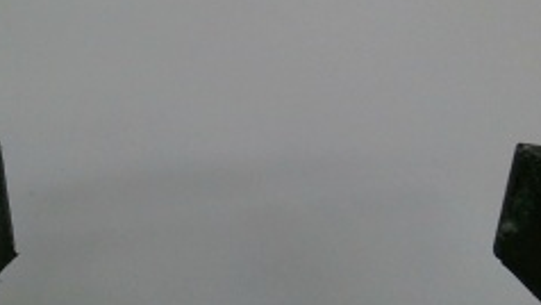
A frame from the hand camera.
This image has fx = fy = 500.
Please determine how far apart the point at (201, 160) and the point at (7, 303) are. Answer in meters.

0.091 m

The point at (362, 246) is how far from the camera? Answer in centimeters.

18.9 cm

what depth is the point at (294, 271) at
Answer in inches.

7.2 in

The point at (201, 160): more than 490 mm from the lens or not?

no

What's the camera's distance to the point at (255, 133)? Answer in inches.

8.3 in

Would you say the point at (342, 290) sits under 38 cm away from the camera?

yes

